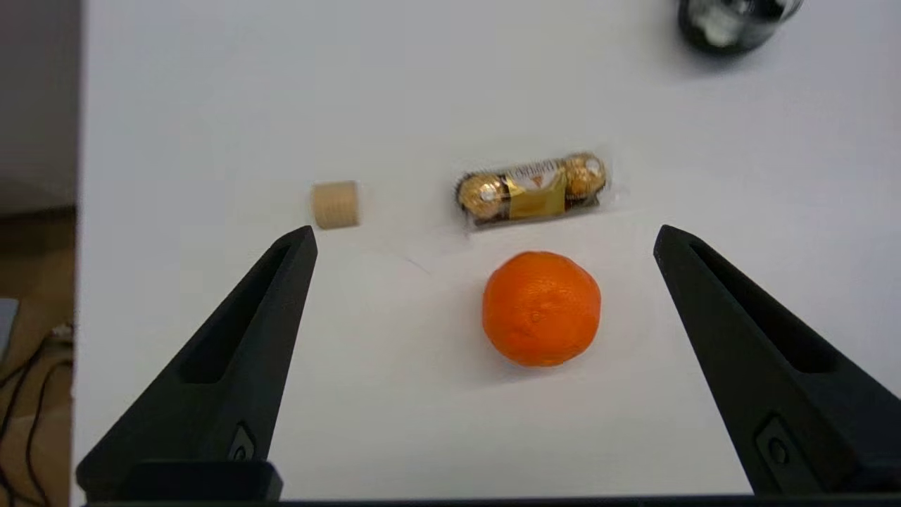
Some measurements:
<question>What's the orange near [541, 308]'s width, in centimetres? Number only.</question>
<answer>7.1</answer>
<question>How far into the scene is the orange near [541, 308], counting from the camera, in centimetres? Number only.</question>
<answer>25.9</answer>
